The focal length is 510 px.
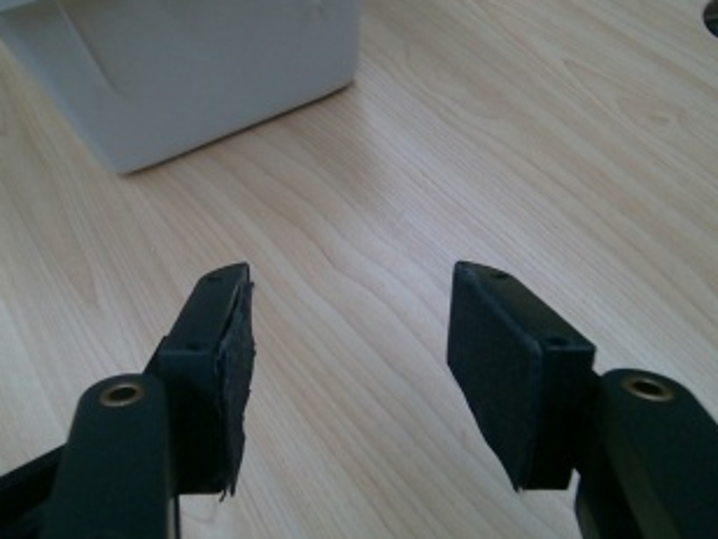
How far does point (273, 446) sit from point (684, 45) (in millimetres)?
314

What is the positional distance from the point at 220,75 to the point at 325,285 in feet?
0.373

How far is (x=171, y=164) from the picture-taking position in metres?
0.278

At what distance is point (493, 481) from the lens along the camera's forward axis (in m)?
0.206

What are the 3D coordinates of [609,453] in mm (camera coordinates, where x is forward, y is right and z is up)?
(67, 31, -23)

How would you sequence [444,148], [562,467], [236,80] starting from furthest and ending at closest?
[444,148], [236,80], [562,467]

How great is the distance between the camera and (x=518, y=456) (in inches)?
3.10

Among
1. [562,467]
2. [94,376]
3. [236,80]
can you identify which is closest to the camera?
[562,467]

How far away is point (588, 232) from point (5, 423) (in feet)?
0.941

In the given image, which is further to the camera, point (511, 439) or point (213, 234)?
point (213, 234)

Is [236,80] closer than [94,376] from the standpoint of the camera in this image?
No

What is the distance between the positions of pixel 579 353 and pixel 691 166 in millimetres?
247

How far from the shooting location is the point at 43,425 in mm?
215

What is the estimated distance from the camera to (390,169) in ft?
0.897

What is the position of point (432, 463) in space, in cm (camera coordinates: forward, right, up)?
(20.9, 2.9, -7.8)

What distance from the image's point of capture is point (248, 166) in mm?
276

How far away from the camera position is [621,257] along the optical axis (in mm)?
248

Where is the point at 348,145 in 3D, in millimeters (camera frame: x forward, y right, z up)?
(281, -7, 68)

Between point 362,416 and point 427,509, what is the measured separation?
4.3 centimetres

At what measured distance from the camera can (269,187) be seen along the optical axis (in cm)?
27.0

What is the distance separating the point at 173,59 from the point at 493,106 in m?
0.173

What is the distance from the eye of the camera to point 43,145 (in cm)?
28.7

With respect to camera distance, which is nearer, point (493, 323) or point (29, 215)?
point (493, 323)
